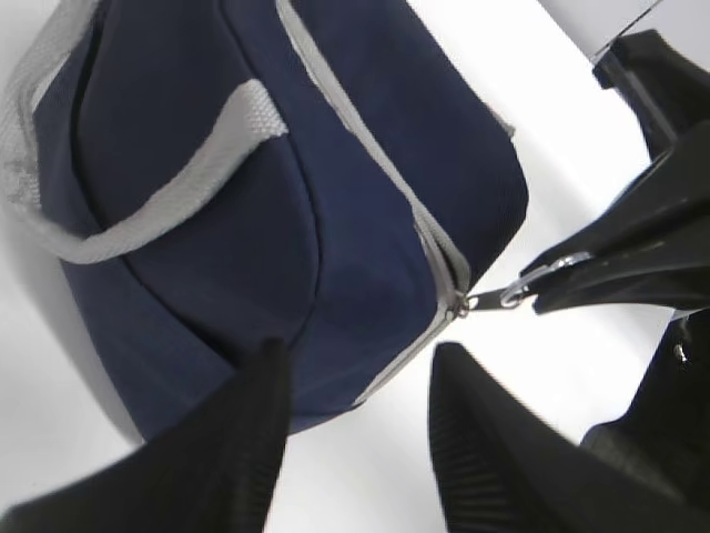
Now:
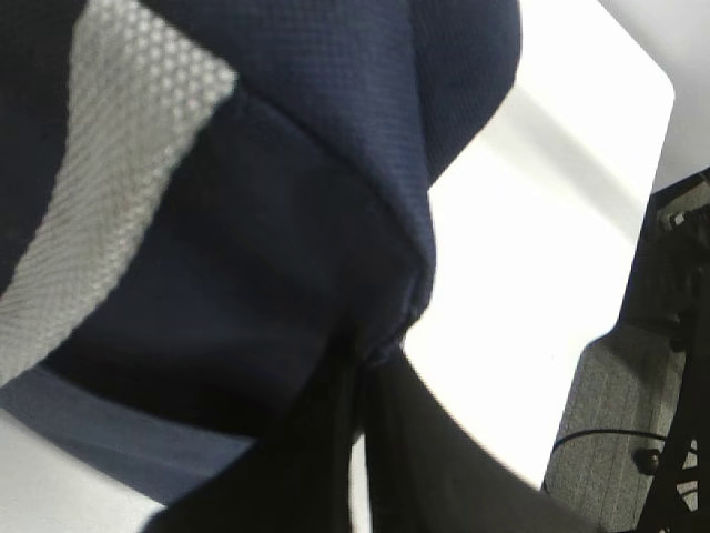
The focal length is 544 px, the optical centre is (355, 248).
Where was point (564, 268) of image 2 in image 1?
[582, 353]
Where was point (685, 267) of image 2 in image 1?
out of view
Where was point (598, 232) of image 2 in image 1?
[621, 328]
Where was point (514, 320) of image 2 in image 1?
[528, 388]
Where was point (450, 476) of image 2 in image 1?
on the gripper
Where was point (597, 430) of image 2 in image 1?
out of view
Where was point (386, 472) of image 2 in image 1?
on the gripper
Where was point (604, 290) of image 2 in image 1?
[619, 380]
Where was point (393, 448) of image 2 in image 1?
on the gripper
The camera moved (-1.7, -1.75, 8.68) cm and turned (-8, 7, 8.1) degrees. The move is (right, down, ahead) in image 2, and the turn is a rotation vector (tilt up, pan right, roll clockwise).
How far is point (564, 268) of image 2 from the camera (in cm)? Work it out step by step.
Same point in image 1: (582, 353)
Lens distortion: small
With the camera's turn undone = (582, 353) rotated by (8, -7, -8.1) degrees = (512, 247)
Disparity in x = 512 − 564 = -52 px
Pixels from centre = 512 − 355 = 157 px
Depth = (focal length × move right − pixels from centre × move ahead) ÷ disparity = (544 × (-1.7) − 157 × 8.68) ÷ (-52) = (-924.8 − 1362.76) ÷ (-52) = -2287.56 ÷ (-52) = 44.0 cm
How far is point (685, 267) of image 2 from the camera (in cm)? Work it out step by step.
Same point in image 1: out of view, so can't triangulate
Depth by eye ≈ 162.6 cm
